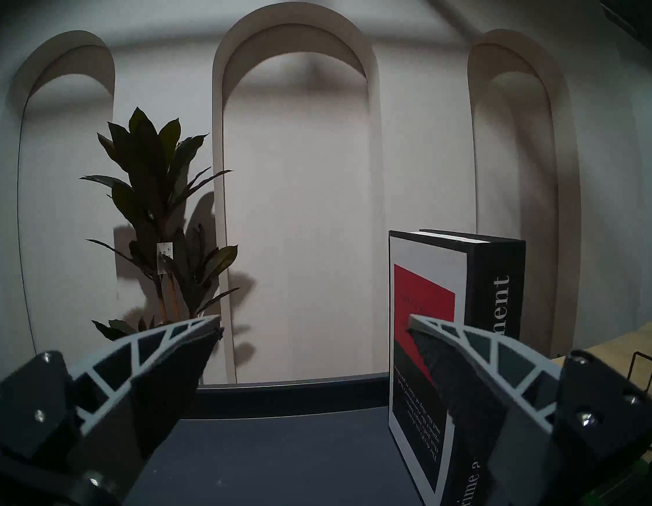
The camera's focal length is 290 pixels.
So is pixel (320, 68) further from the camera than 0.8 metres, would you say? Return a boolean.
true

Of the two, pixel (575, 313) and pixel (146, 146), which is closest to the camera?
pixel (146, 146)

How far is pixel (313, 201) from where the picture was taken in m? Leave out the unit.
1.50

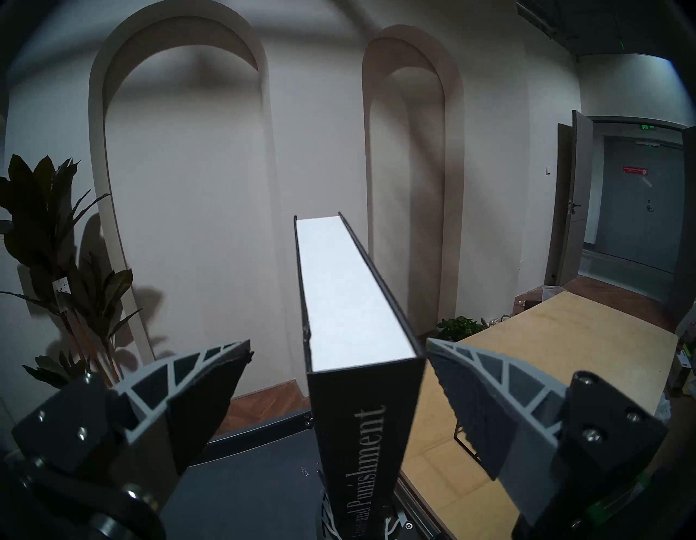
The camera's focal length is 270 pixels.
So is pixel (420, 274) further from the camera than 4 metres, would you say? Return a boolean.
false

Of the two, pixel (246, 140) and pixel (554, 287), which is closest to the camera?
pixel (246, 140)

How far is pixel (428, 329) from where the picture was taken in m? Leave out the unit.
2.27

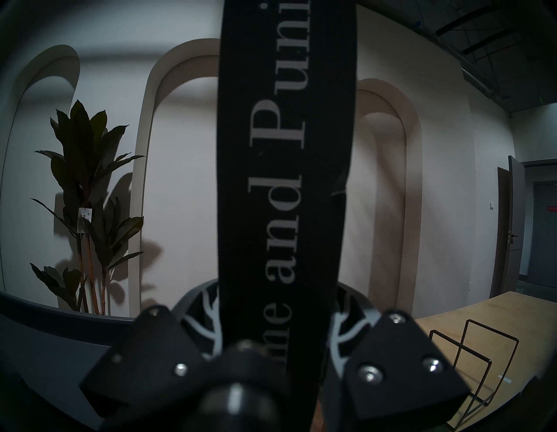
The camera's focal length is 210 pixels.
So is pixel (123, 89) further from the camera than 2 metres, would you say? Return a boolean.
false

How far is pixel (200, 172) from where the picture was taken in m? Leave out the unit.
1.41

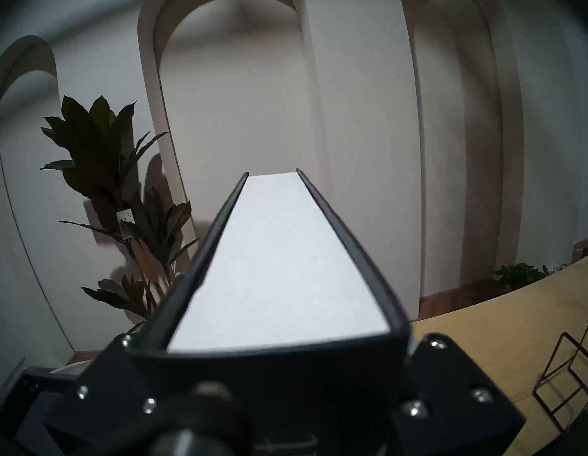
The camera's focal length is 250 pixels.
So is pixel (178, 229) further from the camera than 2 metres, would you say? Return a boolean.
false

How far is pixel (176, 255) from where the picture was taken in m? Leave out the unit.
1.21

